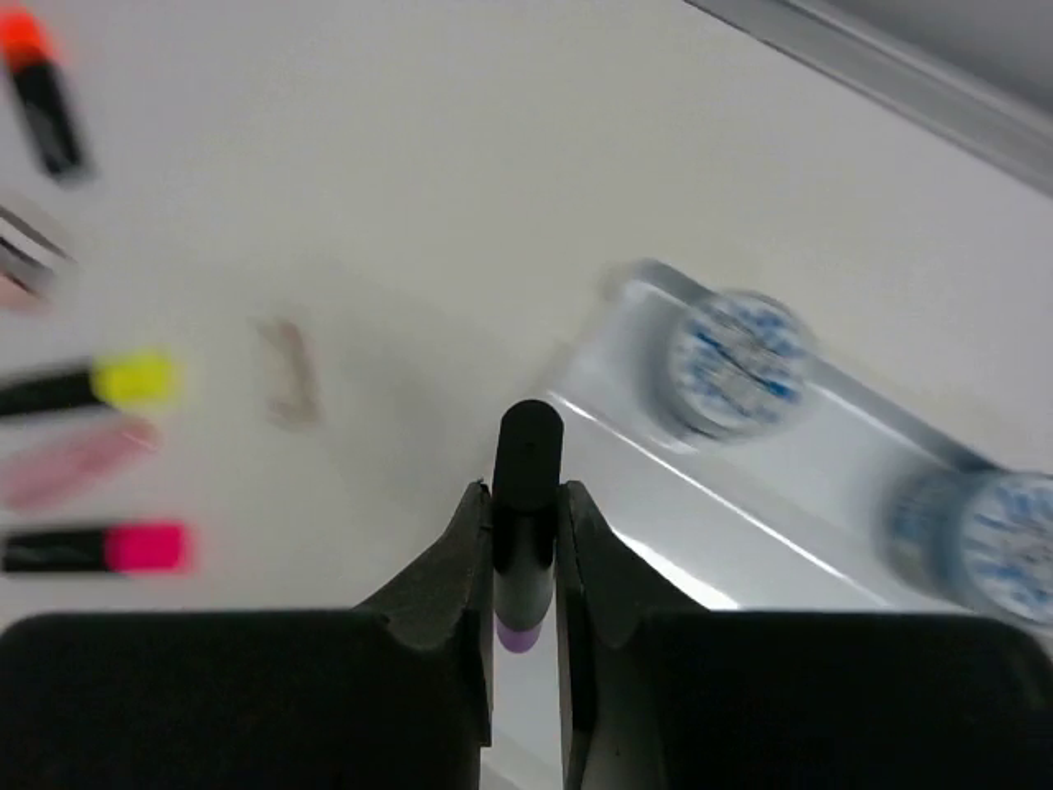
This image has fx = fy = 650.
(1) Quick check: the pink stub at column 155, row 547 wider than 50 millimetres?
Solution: No.
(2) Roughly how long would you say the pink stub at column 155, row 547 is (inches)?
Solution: 1.7 inches.
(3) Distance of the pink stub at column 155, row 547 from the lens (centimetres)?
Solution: 33.6 centimetres.
